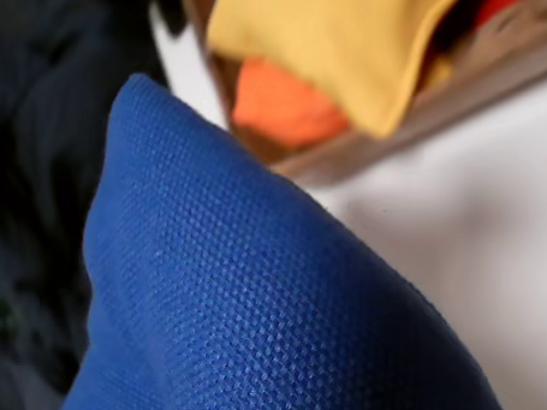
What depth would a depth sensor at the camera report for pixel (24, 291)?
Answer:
About 0.431 metres
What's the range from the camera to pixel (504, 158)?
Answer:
About 0.206 metres
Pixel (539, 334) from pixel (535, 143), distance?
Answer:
About 0.095 metres
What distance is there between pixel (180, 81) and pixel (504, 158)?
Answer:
About 0.239 metres
